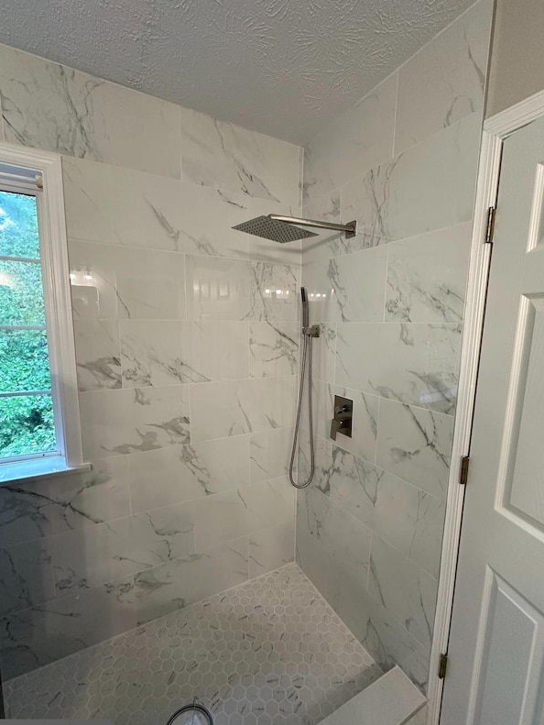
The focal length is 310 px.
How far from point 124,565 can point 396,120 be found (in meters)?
2.32

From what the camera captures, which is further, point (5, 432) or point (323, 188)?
point (323, 188)

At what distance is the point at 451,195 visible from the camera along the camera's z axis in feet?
3.38

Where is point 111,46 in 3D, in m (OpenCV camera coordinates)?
(-0.57, -1.11, 1.12)

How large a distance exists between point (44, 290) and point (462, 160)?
1.67 meters

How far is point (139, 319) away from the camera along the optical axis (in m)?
1.43

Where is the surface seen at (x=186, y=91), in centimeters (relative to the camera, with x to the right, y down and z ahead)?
(-36, -114, 133)

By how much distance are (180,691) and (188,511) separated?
0.71 m

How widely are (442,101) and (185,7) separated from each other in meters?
0.86

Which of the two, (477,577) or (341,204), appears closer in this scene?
(477,577)

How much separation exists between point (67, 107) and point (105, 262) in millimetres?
589

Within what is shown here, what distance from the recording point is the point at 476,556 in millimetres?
987

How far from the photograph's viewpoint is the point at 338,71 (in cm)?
120

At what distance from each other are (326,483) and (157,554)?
96 centimetres

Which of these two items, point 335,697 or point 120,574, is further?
point 120,574

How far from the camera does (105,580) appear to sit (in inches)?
57.9

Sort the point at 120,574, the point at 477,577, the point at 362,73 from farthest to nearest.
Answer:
the point at 120,574 → the point at 362,73 → the point at 477,577

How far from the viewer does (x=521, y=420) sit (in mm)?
854

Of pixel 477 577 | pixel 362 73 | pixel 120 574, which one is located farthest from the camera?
pixel 120 574

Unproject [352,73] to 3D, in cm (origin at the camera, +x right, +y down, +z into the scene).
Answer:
(31, -111, 121)

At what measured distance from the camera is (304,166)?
173cm

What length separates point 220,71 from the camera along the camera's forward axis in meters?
1.21

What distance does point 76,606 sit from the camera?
1422 millimetres
